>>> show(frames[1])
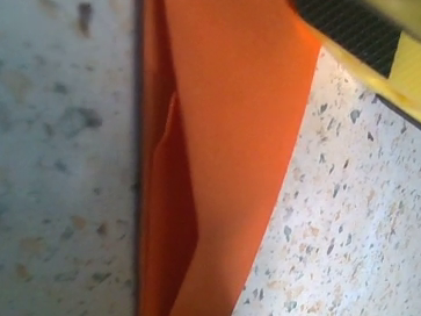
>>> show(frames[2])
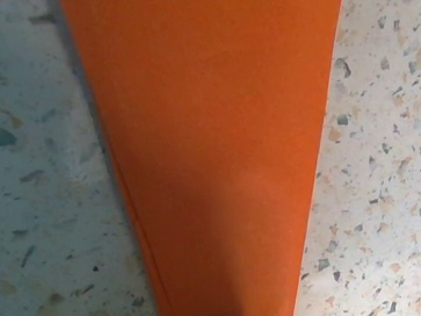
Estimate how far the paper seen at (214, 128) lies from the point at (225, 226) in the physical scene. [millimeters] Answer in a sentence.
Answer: The vector from the point at (225, 226) to the paper seen at (214, 128) has a length of 18mm.
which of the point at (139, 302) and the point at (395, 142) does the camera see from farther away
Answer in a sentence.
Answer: Between the point at (139, 302) and the point at (395, 142), the greater distance from the camera belongs to the point at (395, 142).
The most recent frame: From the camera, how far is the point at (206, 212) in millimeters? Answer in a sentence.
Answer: The distance from the camera to the point at (206, 212) is 80mm.
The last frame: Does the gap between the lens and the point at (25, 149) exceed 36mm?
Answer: yes
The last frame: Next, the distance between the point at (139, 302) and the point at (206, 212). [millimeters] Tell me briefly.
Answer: Straight-line distance, the point at (139, 302) to the point at (206, 212): 20mm.
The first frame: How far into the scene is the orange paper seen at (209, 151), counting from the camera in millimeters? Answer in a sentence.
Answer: The z-distance from the camera to the orange paper seen at (209, 151) is 74mm.
